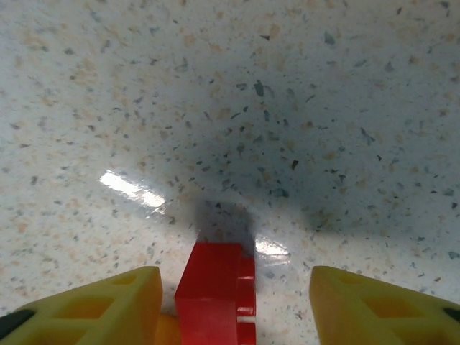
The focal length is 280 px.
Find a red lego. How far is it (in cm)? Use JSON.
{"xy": [216, 291], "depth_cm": 8.9}
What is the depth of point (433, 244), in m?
0.106
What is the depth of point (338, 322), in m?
0.071
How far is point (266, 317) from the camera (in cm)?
12.4
